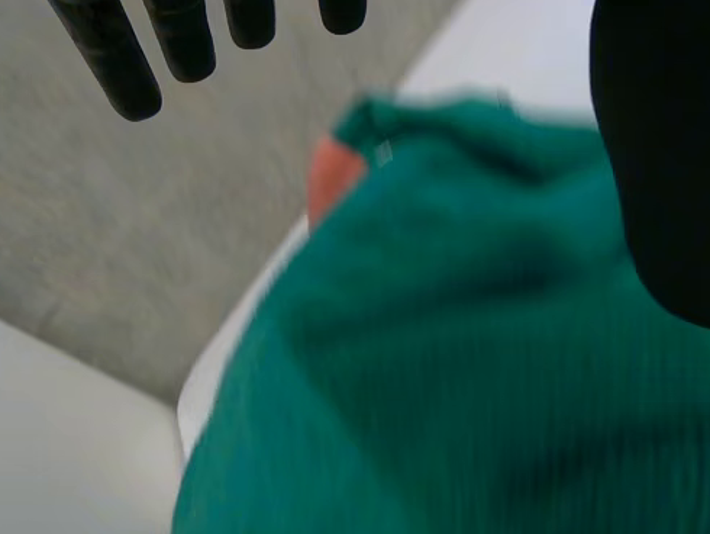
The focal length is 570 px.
farther of pixel <122, 501> and pixel <67, 167>: Pixel <67, 167>
pixel <41, 147> ↔ pixel <67, 167> distance: 2.5 cm
front-most of pixel <100, 198>, pixel <404, 71>: Pixel <100, 198>
viewer distance to pixel <63, 315>: 51.5 cm
